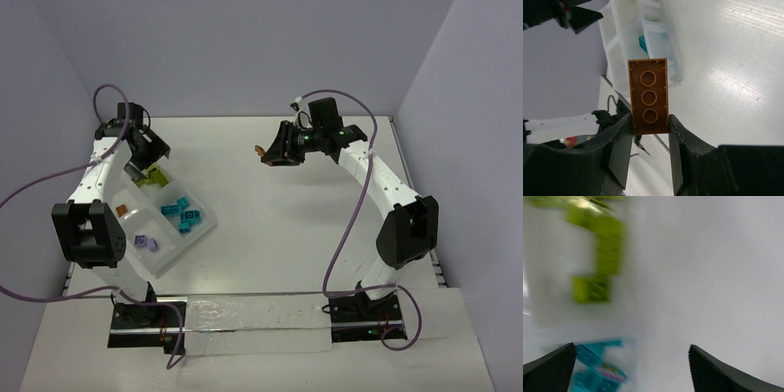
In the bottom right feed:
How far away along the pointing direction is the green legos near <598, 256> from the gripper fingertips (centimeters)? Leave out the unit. 13
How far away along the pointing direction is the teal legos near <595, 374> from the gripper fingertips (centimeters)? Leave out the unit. 5
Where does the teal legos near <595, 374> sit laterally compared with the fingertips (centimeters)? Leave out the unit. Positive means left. 6
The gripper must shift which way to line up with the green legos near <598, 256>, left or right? left
